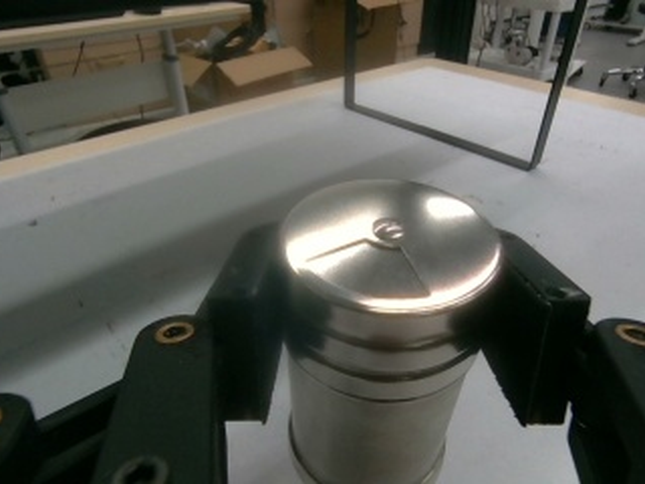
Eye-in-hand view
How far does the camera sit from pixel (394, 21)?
264.7 cm
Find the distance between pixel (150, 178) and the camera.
33.3 cm
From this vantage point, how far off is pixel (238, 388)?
7.3 cm
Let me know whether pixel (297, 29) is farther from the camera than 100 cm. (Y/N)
Y
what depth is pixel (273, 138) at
39.5 cm
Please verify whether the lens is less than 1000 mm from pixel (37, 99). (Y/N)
N
